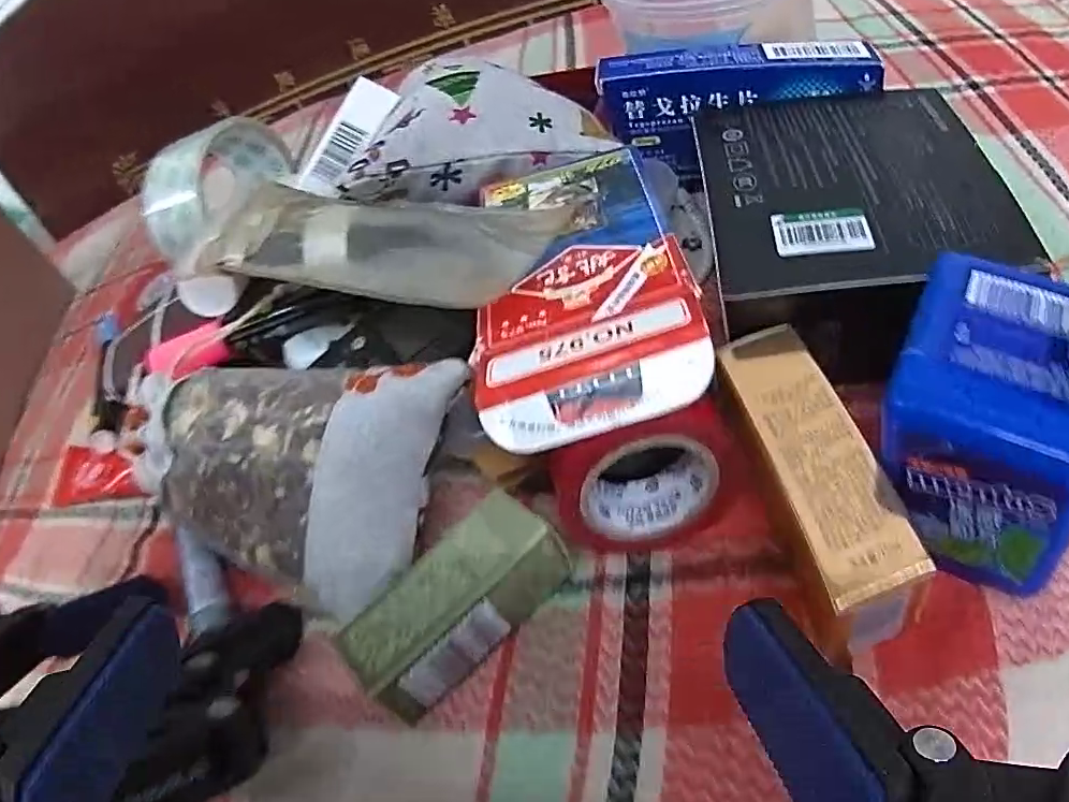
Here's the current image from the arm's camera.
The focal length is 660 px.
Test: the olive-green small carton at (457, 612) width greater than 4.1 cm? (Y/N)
N

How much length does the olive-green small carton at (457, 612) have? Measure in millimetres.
Somewhere around 60 mm.

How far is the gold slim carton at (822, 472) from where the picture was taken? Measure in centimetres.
About 12.9 cm.

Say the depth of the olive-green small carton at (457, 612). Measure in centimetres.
15.2 cm, roughly.

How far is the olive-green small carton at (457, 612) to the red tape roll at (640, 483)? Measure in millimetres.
Estimated: 58 mm.

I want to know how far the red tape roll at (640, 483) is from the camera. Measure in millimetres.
Approximately 167 mm.

